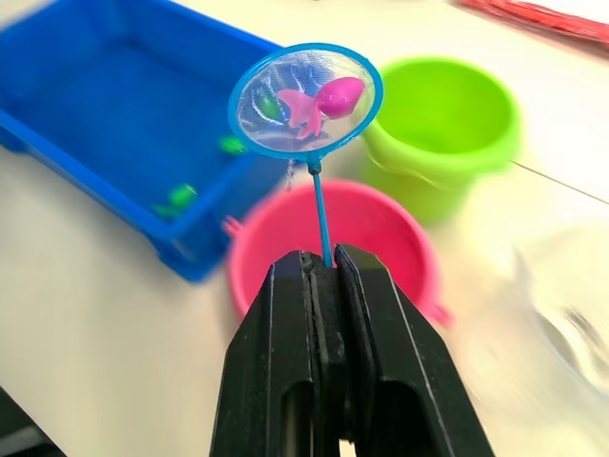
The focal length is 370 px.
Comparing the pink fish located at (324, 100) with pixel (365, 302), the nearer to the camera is pixel (365, 302).
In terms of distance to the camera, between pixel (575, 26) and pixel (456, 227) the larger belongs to pixel (575, 26).
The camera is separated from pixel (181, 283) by 30 cm.
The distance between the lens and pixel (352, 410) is 6 cm.
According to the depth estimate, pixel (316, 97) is 18 cm from the camera.
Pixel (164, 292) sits 30 cm from the camera.
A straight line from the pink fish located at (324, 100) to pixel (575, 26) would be 50 cm long.
